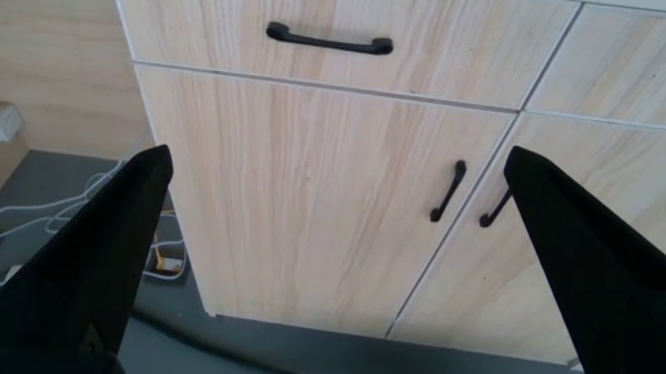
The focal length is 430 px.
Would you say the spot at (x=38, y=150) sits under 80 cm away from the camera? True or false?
false

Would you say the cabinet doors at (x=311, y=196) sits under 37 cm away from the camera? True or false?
false

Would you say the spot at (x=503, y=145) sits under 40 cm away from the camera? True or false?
false

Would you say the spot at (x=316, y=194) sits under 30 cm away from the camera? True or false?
false

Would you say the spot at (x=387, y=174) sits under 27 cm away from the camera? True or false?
false

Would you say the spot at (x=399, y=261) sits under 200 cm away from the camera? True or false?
true

